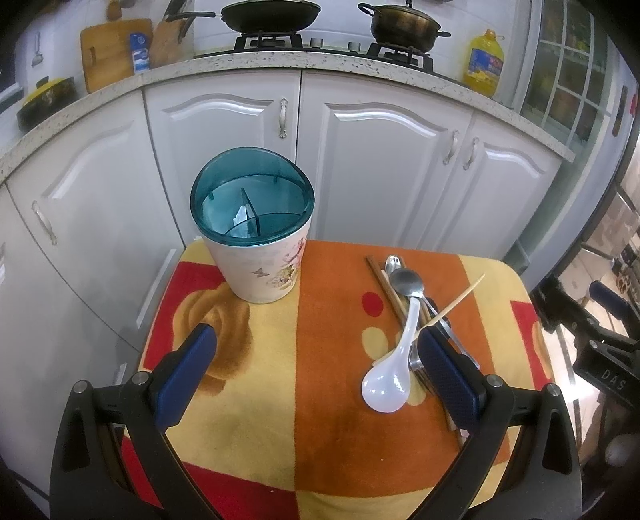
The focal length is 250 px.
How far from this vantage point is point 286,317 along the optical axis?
27.8cm

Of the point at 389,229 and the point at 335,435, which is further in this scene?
the point at 389,229

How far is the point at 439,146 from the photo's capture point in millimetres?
546

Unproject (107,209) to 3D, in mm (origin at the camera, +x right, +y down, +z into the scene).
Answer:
(-521, -132, 438)

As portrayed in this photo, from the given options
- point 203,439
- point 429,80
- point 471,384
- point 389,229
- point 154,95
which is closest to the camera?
point 471,384

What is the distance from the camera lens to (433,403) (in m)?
0.216

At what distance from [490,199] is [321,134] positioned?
57.5cm

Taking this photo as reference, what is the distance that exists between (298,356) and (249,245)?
13.0 centimetres

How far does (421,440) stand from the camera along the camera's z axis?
189mm

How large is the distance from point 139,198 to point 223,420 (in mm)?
667

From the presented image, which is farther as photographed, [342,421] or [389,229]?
[389,229]

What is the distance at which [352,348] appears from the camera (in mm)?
259

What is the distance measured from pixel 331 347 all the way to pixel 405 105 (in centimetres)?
55.3

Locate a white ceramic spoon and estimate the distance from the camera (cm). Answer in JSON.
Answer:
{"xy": [394, 368], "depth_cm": 22.6}

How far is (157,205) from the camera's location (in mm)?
678

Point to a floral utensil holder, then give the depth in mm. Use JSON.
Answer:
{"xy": [260, 244], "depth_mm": 197}

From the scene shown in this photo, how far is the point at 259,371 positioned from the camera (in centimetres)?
23.2

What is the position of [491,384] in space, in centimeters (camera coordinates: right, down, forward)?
(6.0, 4.2, 6.1)

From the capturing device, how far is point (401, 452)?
7.13 inches
